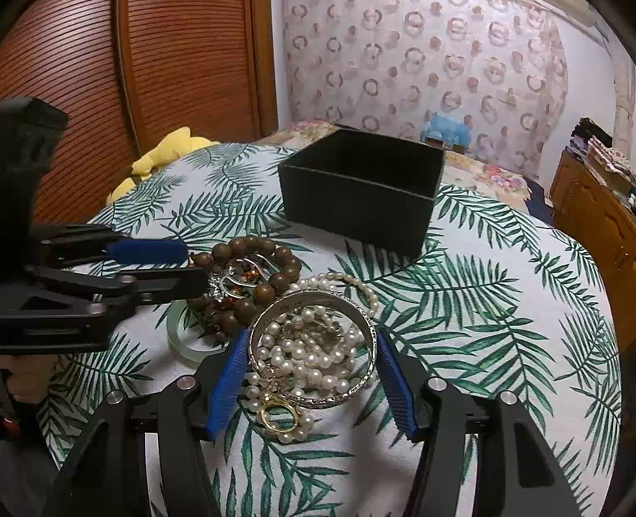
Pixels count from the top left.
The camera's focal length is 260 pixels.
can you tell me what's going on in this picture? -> a gripper with blue pads is at a pile of bracelets and beads on a leaf-patterned cloth, with an open box behind them and another gripper off to the left.
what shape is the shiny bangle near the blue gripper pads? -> it's round, like a ring.
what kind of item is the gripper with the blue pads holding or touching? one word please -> bangle
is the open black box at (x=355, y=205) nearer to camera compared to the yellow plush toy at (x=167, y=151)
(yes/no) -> Yes.
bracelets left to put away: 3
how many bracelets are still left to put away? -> 3 bracelets
